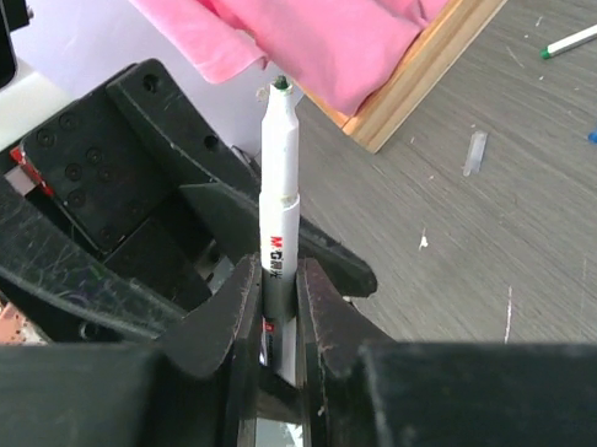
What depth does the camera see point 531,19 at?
18.8 inches
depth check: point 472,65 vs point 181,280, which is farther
Point 472,65
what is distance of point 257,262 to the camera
5.4 inches
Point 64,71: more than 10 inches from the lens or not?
Yes
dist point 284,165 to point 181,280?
4.2 inches
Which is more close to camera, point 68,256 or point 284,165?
Point 284,165
